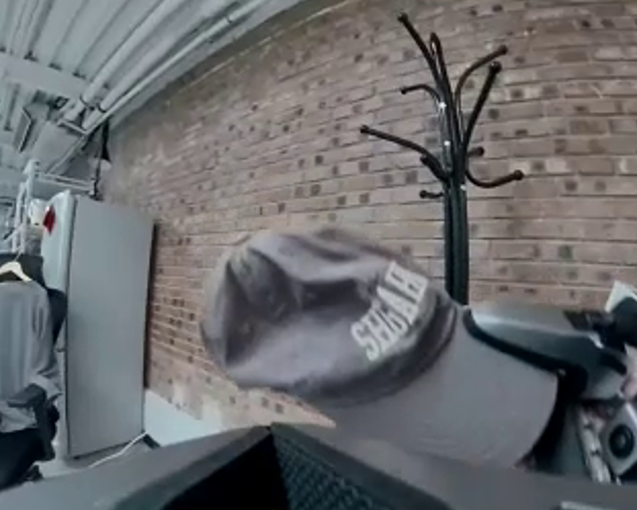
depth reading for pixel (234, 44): 5.5 ft
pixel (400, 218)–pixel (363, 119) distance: 1.4 ft
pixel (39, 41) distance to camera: 5.3 ft
